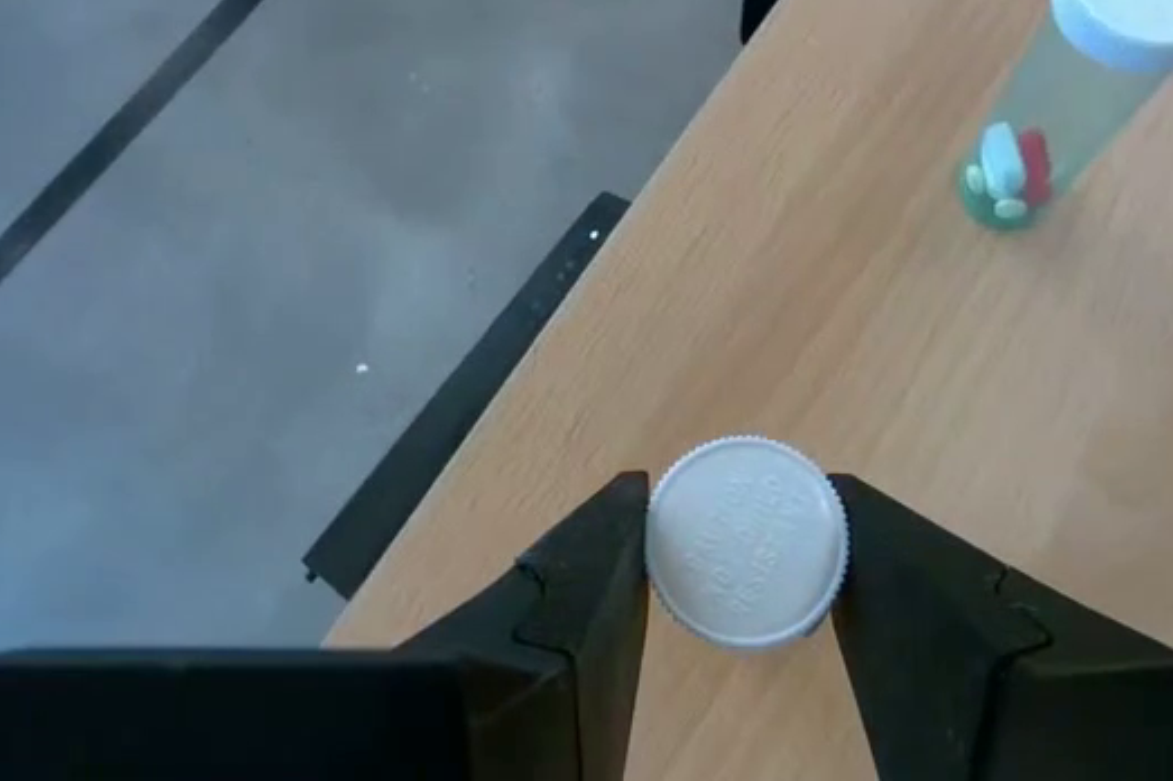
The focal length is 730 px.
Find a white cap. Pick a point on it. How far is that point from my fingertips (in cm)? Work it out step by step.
Where the fingertips would meet: pixel (749, 510), depth ≈ 11.0 cm
White cap: pixel (745, 512), depth ≈ 9.0 cm
Forward = object depth - fingertip depth = 9.0 - 11.0 = -2.0 cm
Right of the fingertips ≈ -0.2 cm
Down from the fingertips ≈ -0.3 cm
Total distance = √(forward² + right² + down²) = √((-2.0)² + (-0.2)² + (-0.3)²) = 2.0 cm
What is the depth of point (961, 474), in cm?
14.9
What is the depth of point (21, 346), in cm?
102.7
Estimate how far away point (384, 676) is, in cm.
3.5
